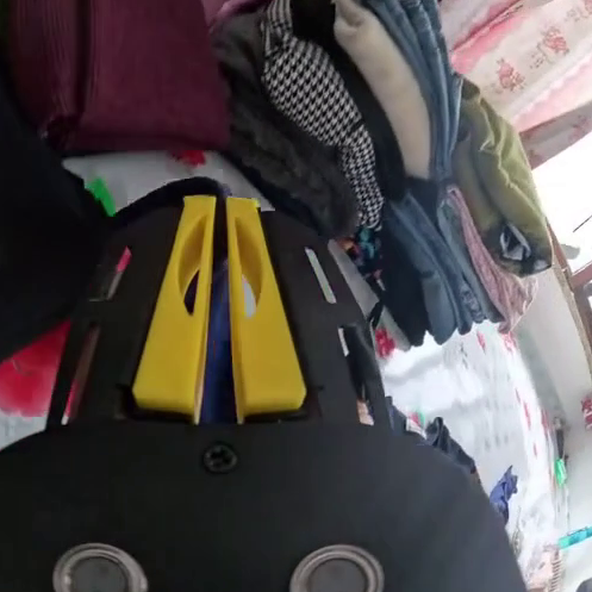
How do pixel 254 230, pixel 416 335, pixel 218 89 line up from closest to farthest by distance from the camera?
pixel 254 230, pixel 218 89, pixel 416 335

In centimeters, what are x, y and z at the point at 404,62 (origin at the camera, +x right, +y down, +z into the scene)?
(15.1, -27.7, 34.5)

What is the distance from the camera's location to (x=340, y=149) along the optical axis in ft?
1.534

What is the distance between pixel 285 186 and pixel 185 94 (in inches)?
9.42

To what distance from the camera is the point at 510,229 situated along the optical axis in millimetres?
528

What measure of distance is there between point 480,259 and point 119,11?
645 millimetres

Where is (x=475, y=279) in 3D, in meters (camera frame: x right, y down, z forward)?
(0.340, -0.014, 0.604)

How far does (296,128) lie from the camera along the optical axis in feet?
1.431

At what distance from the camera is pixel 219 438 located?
0.057 metres

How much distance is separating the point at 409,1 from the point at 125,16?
0.335 meters

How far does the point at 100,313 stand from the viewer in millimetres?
73

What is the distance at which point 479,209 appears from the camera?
51.4 cm

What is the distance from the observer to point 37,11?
0.436 feet

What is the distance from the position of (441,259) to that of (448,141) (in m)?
0.219

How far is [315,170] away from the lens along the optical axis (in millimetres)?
492

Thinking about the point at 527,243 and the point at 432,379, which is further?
the point at 432,379

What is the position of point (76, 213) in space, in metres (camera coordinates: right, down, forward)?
(-0.160, -0.053, 0.206)

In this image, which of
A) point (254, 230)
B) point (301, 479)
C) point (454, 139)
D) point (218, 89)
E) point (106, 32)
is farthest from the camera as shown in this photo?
point (454, 139)

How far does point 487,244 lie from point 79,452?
2.093 feet

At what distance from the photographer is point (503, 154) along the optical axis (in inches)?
19.38

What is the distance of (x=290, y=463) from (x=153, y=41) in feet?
1.106

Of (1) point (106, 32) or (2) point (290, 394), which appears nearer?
(2) point (290, 394)

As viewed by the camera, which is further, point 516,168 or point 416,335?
point 416,335
